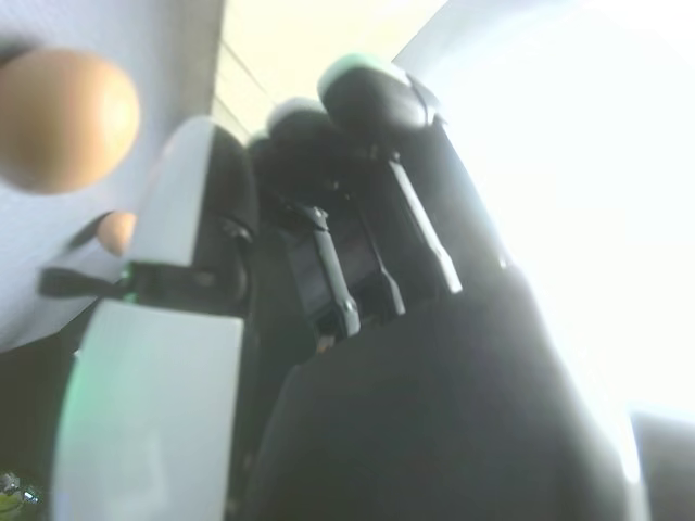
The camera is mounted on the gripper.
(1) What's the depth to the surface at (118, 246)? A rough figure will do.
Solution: 32cm, roughly.
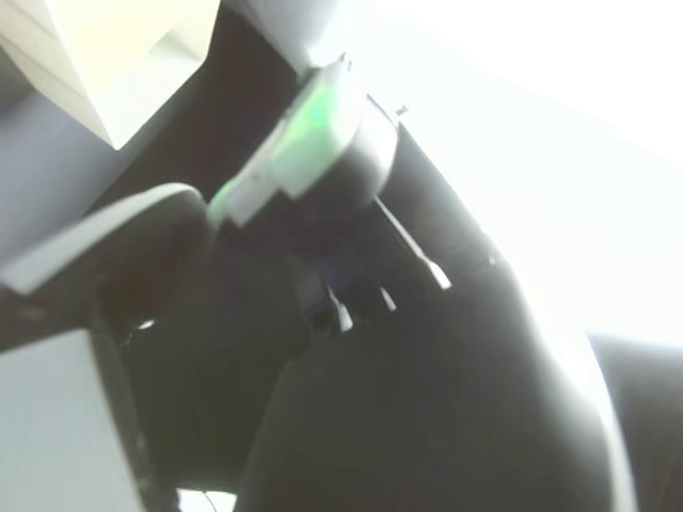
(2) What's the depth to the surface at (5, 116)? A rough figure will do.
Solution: 26cm, roughly.
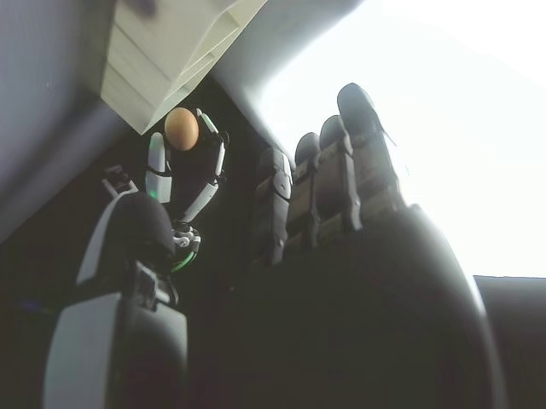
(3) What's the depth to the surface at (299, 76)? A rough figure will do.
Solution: 56cm, roughly.
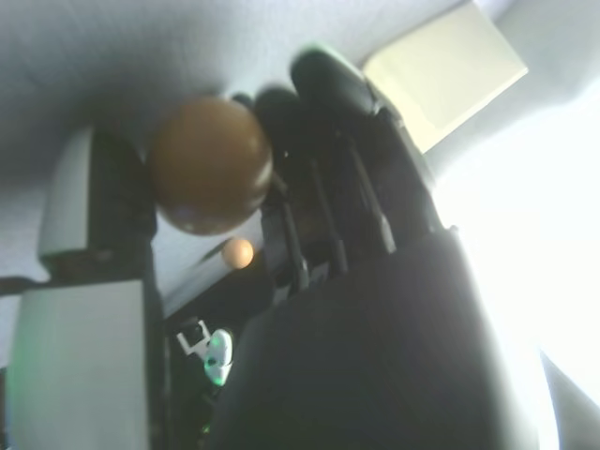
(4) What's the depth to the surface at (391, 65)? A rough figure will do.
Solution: 22cm, roughly.
